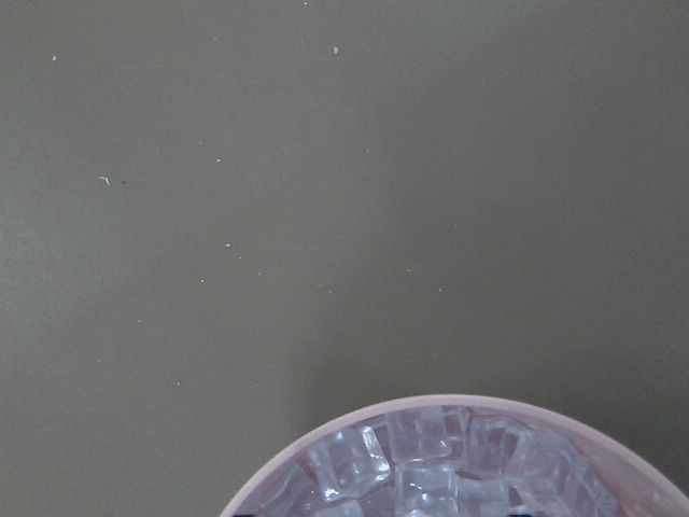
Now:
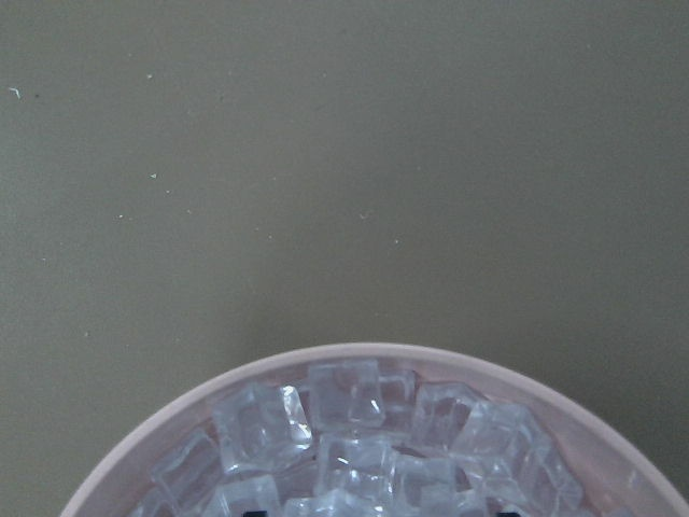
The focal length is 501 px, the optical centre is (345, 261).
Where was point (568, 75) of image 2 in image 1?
[580, 137]
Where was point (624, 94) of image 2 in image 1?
[631, 150]
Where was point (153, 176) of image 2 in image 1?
[227, 245]
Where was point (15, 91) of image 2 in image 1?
[105, 179]
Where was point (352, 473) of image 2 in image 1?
[423, 496]
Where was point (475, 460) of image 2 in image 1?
[525, 481]
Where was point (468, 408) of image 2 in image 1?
[516, 437]
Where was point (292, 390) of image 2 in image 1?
[369, 428]
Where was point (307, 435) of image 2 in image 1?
[386, 467]
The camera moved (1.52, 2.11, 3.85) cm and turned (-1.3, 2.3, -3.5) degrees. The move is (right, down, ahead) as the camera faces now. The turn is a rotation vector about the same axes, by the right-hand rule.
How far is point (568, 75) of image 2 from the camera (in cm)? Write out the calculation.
Match in image 1: (580, 137)
Lens distortion: small
Without the rotation = (580, 137) rotated by (1.3, -2.3, 3.5) degrees = (564, 141)
Shift in y = 141 - 75 = 66 px
Pixels from centre = 141 - 261 = -120 px
Depth = (focal length · move down - pixels from centre · move ahead) / shift = (501 · 2.11 - (-120) · 3.85) / 66 = (1057.11 - (-462)) / 66 = 1519.11 / 66 = 23.0 cm
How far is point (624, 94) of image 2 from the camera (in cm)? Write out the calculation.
Match in image 1: (631, 150)
Lens distortion: small
Without the rotation = (631, 150) rotated by (1.3, -2.3, 3.5) degrees = (613, 157)
Shift in y = 157 - 94 = 63 px
Pixels from centre = 157 - 261 = -104 px
Depth = (focal length · move down - pixels from centre · move ahead) / shift = (501 · 2.11 - (-104) · 3.85) / 63 = (1057.11 - (-400.4)) / 63 = 1457.51 / 63 = 23.1 cm
